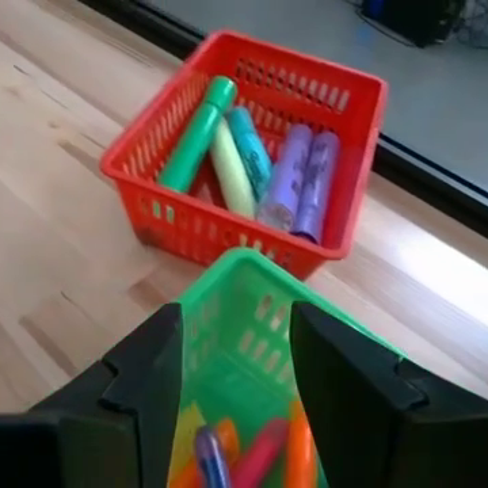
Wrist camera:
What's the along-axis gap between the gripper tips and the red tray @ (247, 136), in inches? 7.3 inches
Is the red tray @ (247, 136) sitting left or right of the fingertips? right
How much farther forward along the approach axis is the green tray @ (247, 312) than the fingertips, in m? 0.065 meters
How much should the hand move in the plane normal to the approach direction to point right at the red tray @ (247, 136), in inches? 0.7 inches to the right / 0.9 inches up
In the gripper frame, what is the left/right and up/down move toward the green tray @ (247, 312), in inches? 0.3 inches to the right / 1.4 inches down
